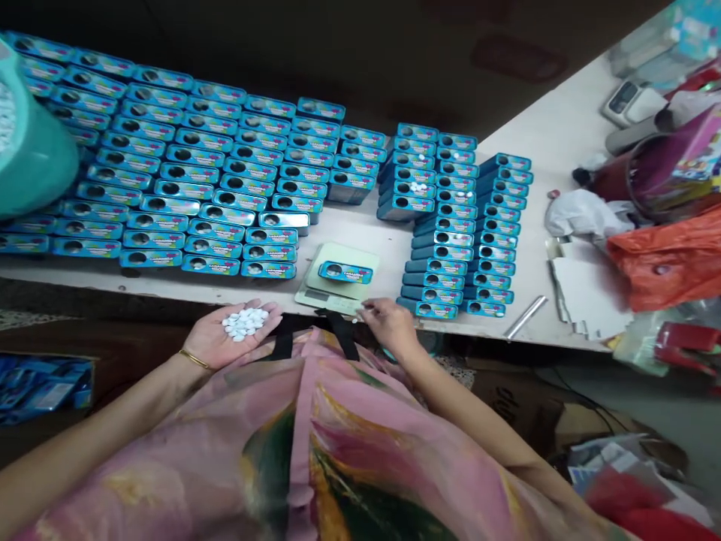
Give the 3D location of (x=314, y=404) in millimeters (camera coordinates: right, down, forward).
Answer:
(-33, 127, 171)

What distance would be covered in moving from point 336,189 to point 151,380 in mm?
461

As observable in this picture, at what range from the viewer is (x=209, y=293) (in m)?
0.45

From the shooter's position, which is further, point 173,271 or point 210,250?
point 173,271

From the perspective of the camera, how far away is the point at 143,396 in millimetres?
230

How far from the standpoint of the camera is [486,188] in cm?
48.3

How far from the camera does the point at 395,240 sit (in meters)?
0.54

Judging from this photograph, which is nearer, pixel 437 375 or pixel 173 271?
pixel 437 375

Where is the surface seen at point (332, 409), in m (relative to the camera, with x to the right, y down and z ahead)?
(-0.020, 0.132, 0.171)

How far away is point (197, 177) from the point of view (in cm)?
36.0

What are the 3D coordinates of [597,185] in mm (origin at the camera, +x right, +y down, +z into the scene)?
(613, -296, 642)

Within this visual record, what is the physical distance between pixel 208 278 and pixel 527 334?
76.8 cm

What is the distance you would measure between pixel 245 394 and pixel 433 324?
455 millimetres

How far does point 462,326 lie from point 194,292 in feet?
1.92

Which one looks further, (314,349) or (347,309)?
(347,309)

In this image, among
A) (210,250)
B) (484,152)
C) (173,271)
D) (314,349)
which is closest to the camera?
(314,349)

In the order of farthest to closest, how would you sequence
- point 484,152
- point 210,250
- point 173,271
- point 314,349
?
point 484,152 → point 173,271 → point 210,250 → point 314,349

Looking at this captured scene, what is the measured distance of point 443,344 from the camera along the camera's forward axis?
1.23 metres

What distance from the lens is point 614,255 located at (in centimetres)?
59.3

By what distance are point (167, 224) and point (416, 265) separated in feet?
1.55

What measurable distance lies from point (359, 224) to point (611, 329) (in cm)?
75.9

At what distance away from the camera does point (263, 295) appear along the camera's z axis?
468mm

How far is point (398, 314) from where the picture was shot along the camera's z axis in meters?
0.36
